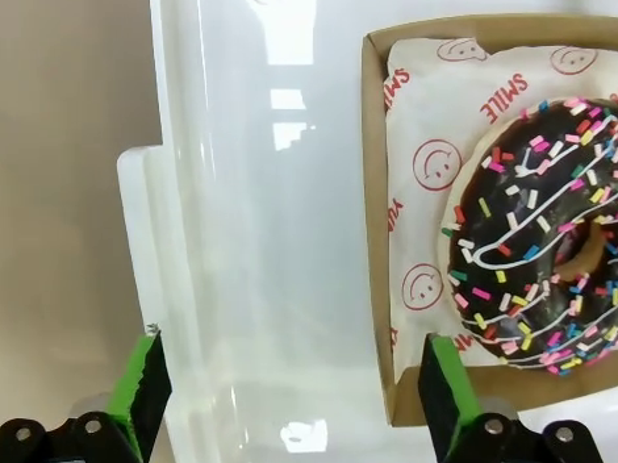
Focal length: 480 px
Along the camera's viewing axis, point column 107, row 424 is 0.097 m out.
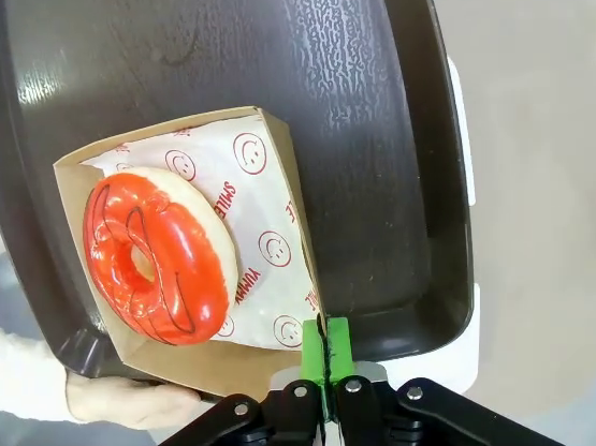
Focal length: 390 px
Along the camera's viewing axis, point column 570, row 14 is 0.336 m out.
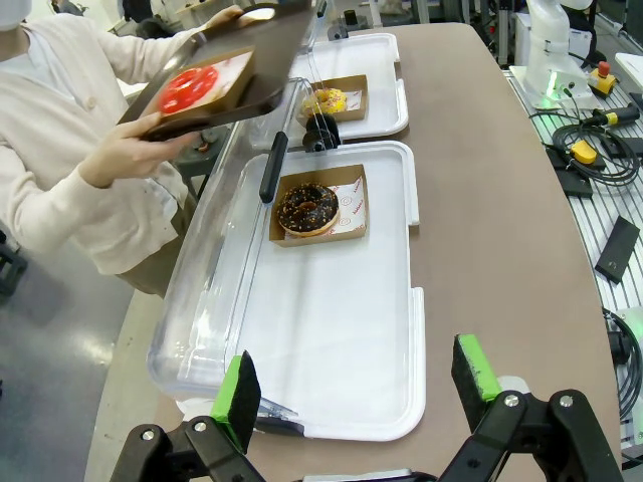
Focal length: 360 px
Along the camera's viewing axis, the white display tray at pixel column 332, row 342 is 0.432 m out.
